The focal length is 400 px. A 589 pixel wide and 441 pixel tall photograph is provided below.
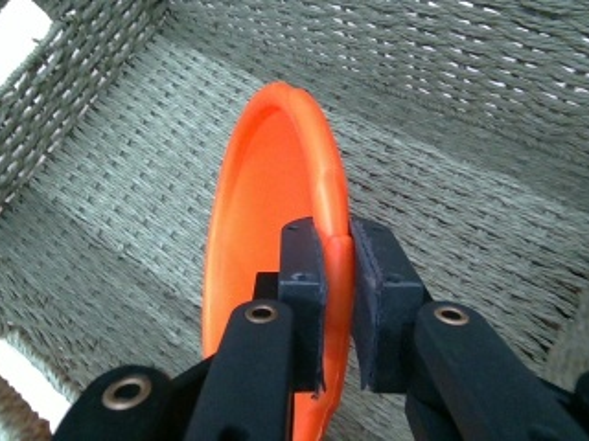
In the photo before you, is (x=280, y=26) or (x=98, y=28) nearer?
(x=280, y=26)

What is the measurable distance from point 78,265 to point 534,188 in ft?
1.01

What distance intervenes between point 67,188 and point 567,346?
347 mm

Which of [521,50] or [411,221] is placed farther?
[411,221]

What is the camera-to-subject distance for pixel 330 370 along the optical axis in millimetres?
90

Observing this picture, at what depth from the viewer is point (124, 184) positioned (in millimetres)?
305

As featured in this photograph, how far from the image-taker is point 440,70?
23.5 cm

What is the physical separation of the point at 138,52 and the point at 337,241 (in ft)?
1.09

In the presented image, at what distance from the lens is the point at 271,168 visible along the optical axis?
18.7 cm

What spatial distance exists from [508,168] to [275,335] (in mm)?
227

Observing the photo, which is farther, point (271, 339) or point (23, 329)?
point (23, 329)

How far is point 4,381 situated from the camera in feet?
0.50

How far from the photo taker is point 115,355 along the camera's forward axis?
0.26 meters

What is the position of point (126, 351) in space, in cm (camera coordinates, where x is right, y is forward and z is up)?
(-10.9, 25.7, -8.5)

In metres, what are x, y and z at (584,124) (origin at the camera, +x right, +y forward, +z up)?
(0.153, 0.210, 0.051)

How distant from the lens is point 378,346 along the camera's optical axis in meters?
0.07

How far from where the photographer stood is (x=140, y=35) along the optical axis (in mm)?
341

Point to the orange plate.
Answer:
(271, 212)
